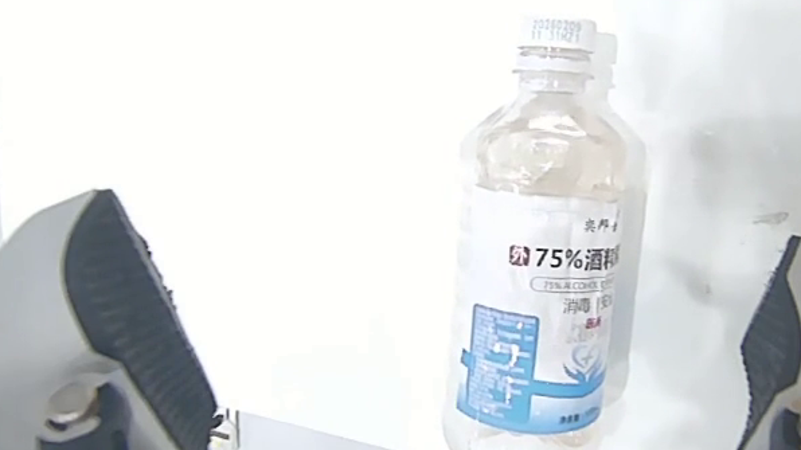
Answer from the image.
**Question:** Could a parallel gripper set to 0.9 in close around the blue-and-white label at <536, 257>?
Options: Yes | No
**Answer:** No

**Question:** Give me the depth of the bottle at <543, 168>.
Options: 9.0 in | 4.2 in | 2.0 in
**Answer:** 9.0 in

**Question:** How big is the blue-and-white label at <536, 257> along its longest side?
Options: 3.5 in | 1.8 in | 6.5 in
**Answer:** 3.5 in

